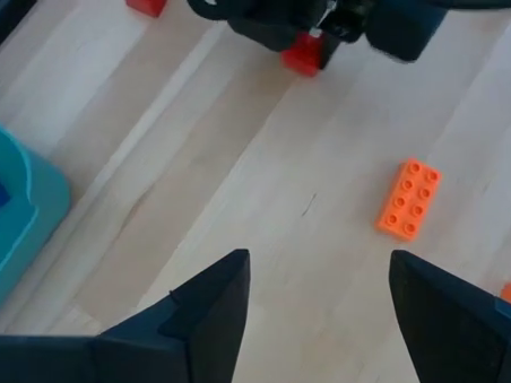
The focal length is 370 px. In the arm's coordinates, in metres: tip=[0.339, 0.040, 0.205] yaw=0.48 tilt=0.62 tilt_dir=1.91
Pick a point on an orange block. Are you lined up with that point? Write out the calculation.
Orange block: at (415, 184)
Going straight down, the gripper lands at: (275, 293)
Gap right in the image ≈ 0.116 m
Gap up in the image ≈ 0.087 m
Image right, in the arm's axes = (cos(yaw), sin(yaw)) = (cos(0.48), sin(0.48)) = (0.887, 0.462)
Image up, in the arm's axes = (-sin(yaw), cos(yaw)) = (-0.462, 0.887)
Move = gap right × image right + gap up × image up = 0.116 × (0.887, 0.462) + 0.087 × (-0.462, 0.887) = (0.063, 0.131) m
Goal = tip + move = (0.339, 0.040) + (0.063, 0.131) = (0.402, 0.171) m
Length of the move = √(0.063² + 0.131²) = 0.145 m
Lined up (within 0.02 m)? 0.145 ≥ 0.02, so no
